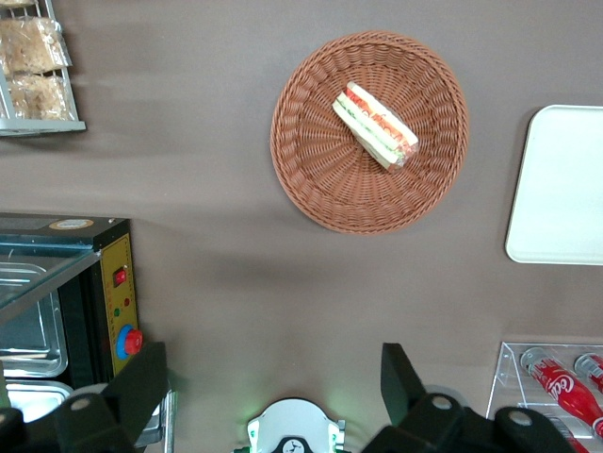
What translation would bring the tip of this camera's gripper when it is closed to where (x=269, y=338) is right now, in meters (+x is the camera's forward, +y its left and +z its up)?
(0.535, 0.053, -0.152)

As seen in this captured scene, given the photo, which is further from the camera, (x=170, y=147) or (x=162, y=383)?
(x=170, y=147)

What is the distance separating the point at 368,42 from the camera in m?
0.505

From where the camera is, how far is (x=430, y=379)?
2.380ft

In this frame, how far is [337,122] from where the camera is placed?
1.864ft

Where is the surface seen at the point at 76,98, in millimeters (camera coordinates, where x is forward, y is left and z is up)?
(576, 361, 211)

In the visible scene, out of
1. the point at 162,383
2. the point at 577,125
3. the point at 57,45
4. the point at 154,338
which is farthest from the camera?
the point at 154,338

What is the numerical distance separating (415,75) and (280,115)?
0.211 metres

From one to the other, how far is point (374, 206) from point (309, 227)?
0.117 m

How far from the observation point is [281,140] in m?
0.557

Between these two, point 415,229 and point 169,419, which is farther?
point 169,419

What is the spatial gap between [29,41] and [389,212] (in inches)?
23.04

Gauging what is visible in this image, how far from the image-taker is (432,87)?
1.778 ft

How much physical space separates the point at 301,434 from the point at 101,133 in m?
0.621

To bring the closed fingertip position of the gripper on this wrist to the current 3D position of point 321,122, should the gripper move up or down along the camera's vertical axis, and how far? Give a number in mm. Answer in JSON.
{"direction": "up", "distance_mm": 224}

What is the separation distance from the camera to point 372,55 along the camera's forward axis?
0.531 metres

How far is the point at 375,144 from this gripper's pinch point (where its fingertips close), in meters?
0.386

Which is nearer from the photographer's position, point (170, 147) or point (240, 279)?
point (170, 147)

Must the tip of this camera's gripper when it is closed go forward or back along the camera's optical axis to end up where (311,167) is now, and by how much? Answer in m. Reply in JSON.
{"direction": "forward", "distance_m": 0.433}

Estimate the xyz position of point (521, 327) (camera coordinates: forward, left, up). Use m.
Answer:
(0.692, -0.414, -0.182)

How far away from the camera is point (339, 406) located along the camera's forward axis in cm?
74.3

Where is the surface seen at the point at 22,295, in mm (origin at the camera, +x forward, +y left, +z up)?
(387, 301, -69)

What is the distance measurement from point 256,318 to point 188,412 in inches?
10.38

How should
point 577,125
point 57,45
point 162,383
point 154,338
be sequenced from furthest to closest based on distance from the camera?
1. point 154,338
2. point 577,125
3. point 57,45
4. point 162,383

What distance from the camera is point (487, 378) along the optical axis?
0.724 metres

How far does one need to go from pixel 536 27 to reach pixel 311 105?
358 millimetres

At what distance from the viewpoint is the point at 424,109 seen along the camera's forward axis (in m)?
0.570
